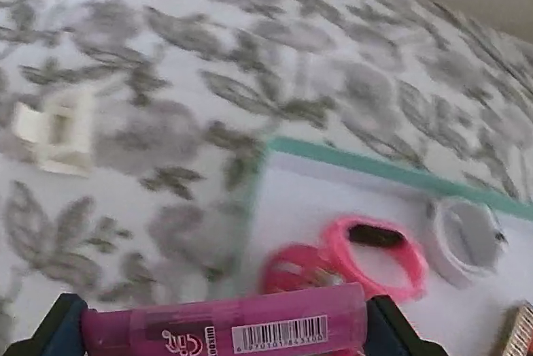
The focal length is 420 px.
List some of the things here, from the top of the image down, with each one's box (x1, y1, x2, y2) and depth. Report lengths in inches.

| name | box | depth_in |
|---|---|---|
| white plastic bracket | [13, 86, 95, 176] | 9.3 |
| pink wristband | [322, 216, 428, 303] | 8.7 |

